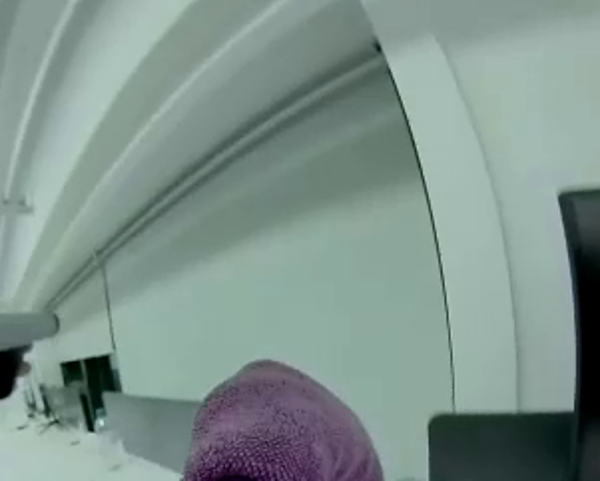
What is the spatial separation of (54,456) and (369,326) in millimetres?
1363

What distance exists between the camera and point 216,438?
0.07 meters

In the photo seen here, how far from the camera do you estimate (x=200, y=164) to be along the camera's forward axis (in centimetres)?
108.2

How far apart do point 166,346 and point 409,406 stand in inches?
39.53

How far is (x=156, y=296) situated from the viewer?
1224 mm

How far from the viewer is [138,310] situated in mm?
1308

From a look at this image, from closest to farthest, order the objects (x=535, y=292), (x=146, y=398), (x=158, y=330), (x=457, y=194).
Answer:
(x=535, y=292)
(x=457, y=194)
(x=146, y=398)
(x=158, y=330)

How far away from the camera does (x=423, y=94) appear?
507 millimetres

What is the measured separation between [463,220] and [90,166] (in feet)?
4.51

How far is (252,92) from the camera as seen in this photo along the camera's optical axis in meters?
0.84

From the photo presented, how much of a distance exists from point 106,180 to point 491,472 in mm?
1462

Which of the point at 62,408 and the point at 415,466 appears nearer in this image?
the point at 415,466

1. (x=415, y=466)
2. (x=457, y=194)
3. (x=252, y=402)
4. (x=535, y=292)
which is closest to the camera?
(x=252, y=402)

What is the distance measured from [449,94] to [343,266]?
0.44 meters

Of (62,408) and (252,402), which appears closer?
(252,402)

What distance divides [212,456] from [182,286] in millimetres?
1147

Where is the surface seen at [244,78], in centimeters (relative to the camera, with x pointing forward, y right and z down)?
(79.3, -13.3, -42.8)

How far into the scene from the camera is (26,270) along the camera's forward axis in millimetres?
1863

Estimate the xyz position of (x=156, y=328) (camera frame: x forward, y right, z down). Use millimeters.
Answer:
(1211, -642, 365)

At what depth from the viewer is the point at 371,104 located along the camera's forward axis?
2.575 feet

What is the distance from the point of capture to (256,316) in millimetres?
901

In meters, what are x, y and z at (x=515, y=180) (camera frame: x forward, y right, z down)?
(0.430, 0.319, -0.107)

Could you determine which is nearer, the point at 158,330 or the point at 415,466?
the point at 415,466
